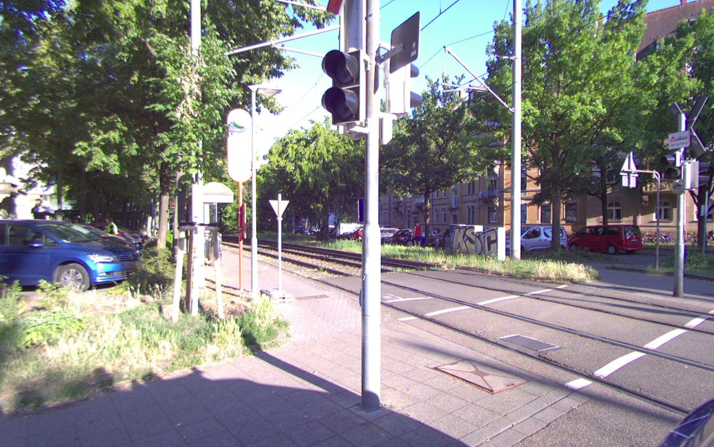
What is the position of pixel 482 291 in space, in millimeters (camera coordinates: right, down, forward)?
(2780, 1443, 9094)

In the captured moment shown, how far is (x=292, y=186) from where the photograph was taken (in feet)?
107

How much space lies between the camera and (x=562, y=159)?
65.1ft

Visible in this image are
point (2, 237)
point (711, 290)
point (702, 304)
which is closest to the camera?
point (702, 304)

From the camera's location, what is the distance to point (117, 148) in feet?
50.9

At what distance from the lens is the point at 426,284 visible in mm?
10250

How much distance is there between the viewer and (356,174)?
30.2 m

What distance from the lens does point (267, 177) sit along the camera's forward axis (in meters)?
58.2

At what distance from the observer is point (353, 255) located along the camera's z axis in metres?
20.2

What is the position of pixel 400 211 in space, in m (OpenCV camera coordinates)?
(7.67, -2.02, 73.01)

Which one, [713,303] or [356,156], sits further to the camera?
[356,156]

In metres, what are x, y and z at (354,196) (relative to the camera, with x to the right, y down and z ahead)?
(-0.23, -2.29, 36.55)

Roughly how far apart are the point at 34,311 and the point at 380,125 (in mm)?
5893

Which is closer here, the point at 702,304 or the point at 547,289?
the point at 702,304

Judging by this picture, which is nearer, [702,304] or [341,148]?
[702,304]

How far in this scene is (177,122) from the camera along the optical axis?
19.3ft

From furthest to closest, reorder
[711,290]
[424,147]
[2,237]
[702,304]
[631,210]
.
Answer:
[631,210], [424,147], [711,290], [2,237], [702,304]

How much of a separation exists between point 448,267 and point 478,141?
7.87 metres

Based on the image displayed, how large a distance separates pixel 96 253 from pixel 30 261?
4.61 feet

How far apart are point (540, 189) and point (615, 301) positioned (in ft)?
132

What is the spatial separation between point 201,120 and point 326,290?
4.24 m

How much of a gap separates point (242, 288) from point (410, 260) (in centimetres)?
911

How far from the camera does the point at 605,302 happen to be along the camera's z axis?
25.6ft
